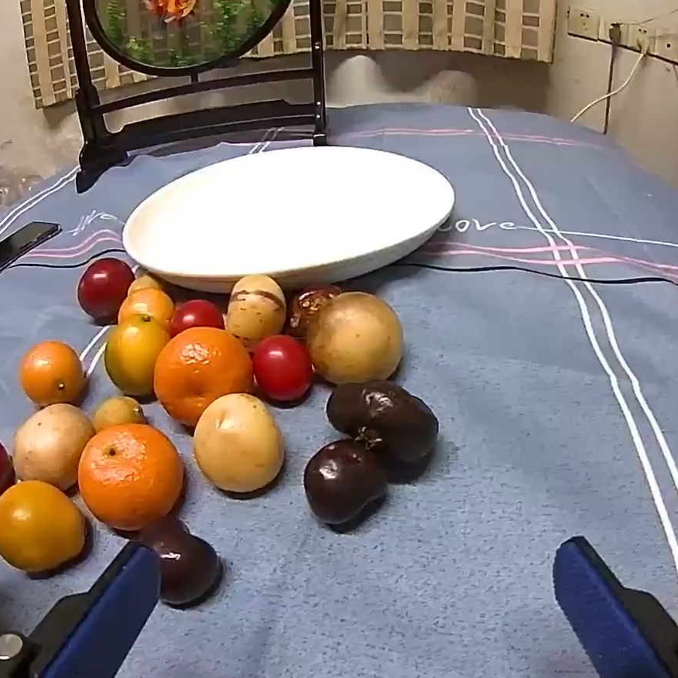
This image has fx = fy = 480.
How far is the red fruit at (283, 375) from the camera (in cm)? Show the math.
True size ≈ 3.1 cm
Opposite edges: (283, 335), (283, 402)
Size in pixels = 402 − 335 = 67 px
Distance = focal length × true size / size in pixels = 480 × 3.1 / 67 = 22.2 cm
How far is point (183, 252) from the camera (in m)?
0.332
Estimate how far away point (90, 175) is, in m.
0.537
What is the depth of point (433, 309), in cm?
26.8
